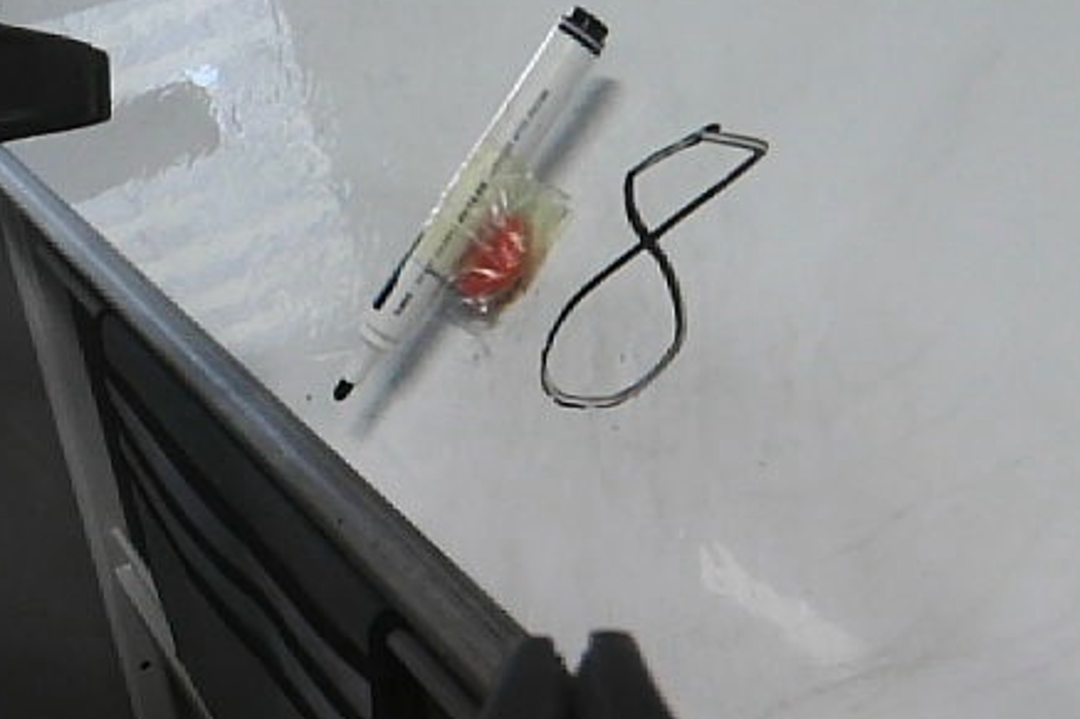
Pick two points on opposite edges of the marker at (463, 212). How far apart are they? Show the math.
Actual span ≈ 14.8 cm
Edge pixels: (340, 398), (594, 17)
Span in pixels = √((594 - 340)² + (398 - 17)²) = 458 px
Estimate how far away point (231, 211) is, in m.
0.51
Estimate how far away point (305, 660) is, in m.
0.47
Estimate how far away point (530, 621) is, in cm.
31.4
